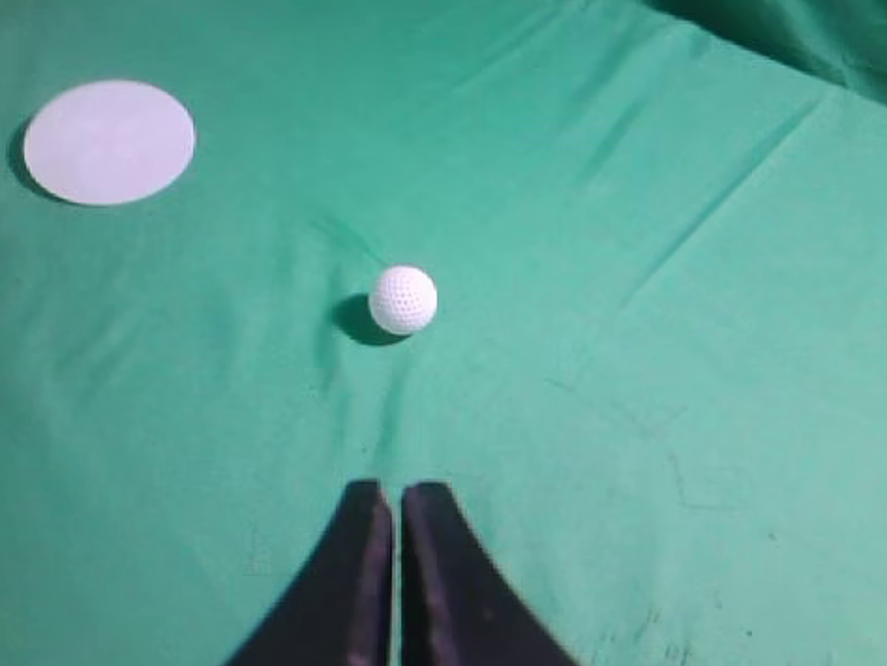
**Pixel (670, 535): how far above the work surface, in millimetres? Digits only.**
0

